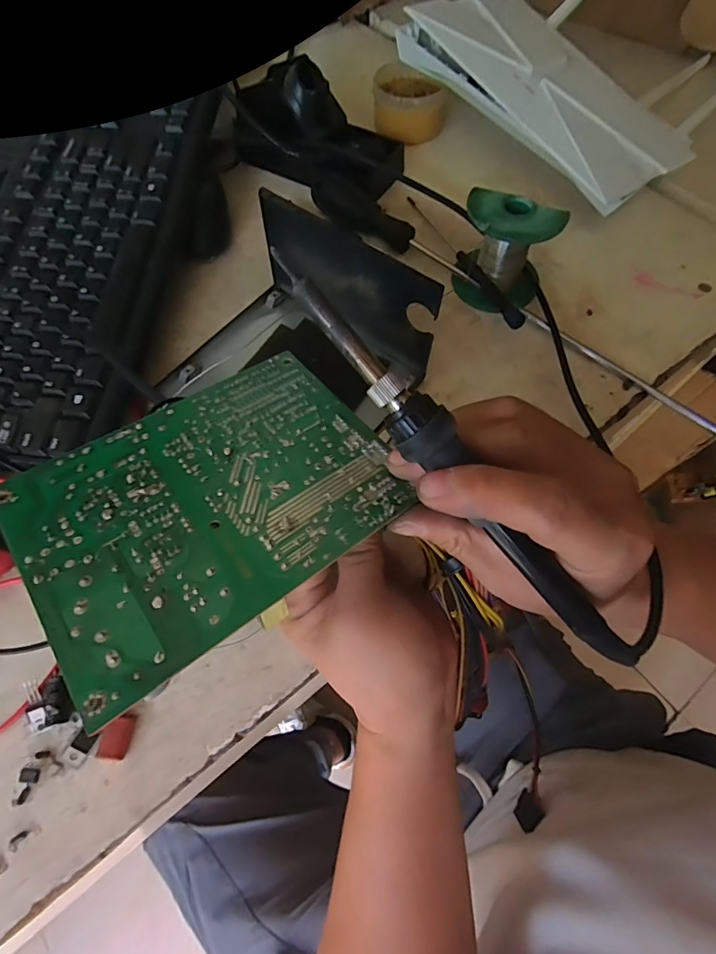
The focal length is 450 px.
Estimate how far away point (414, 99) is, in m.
0.430
